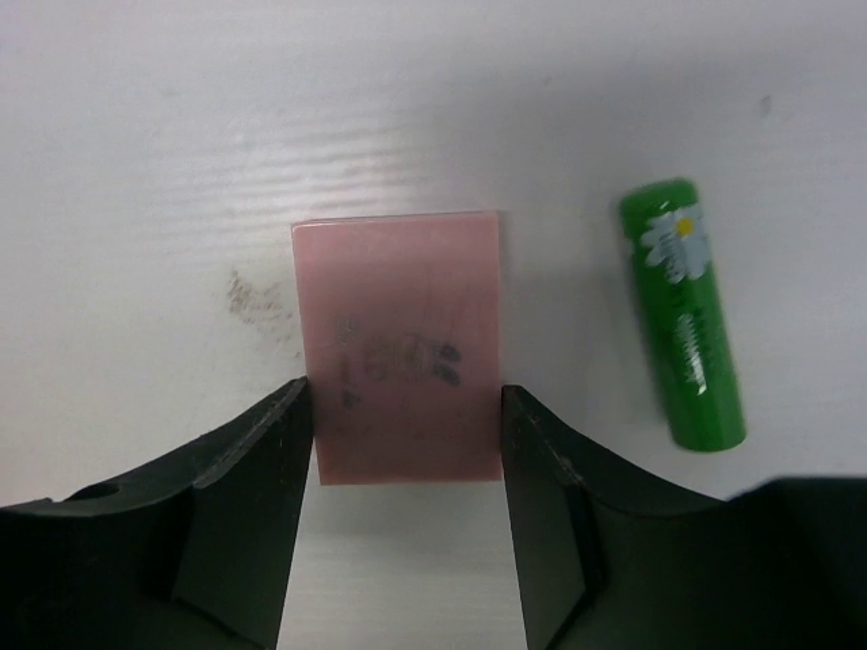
**Question:** Jaw opening for the flat pink square compact?
**Answer:** About 50 millimeters.

**Question:** How long would the flat pink square compact be if I held it up to a ruler?
**Answer:** About 70 millimeters.

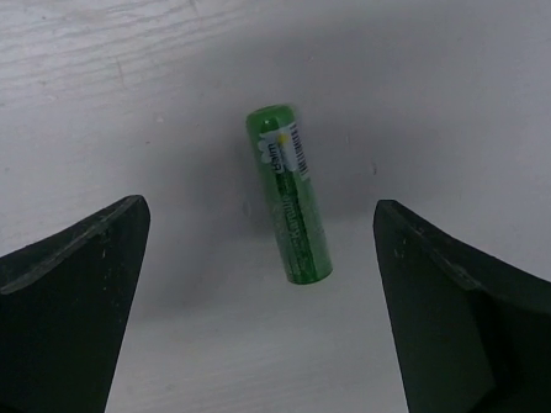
**Question:** Jaw opening for the green tube?
**Answer:** About 17 millimeters.

**Question:** How long would the green tube be if I held it up to a ruler?
**Answer:** About 69 millimeters.

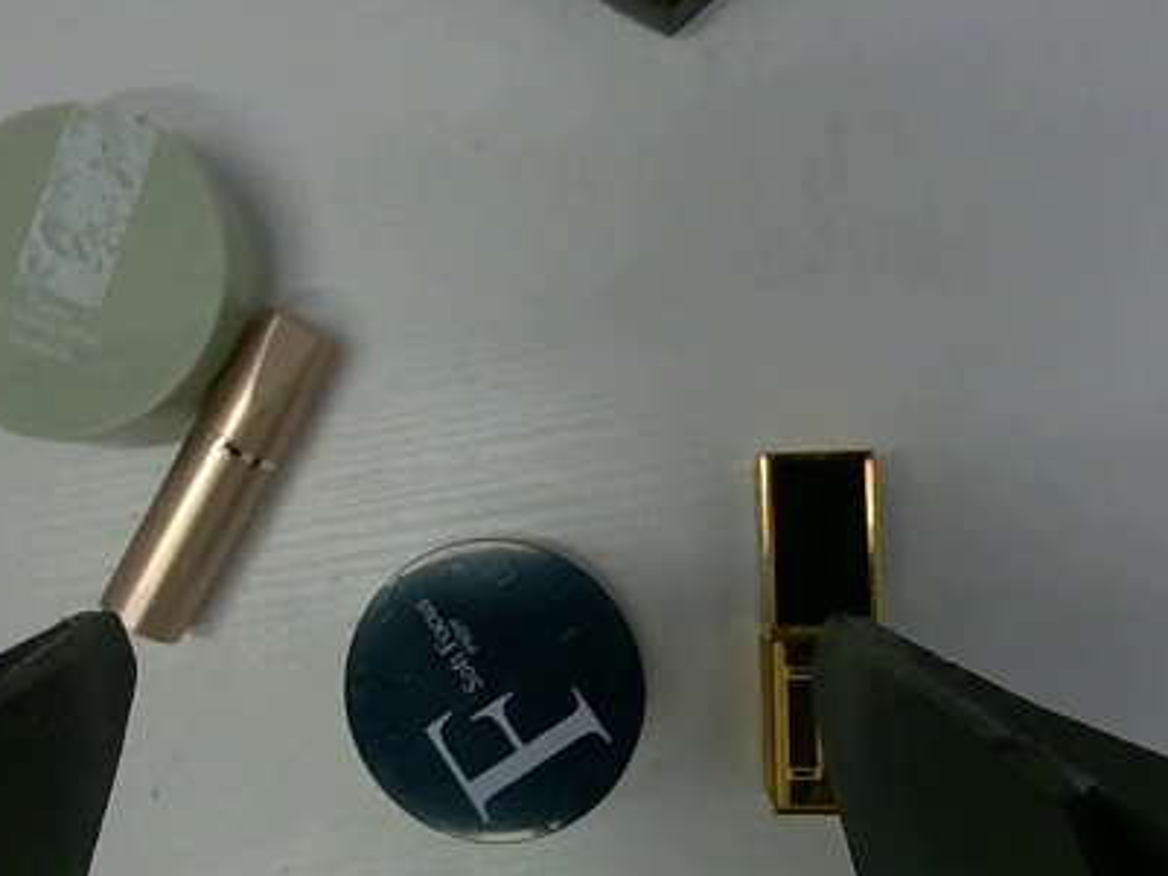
**Question:** Jaw opening for the blue round compact at 496,688?
**Answer:** About 63 millimeters.

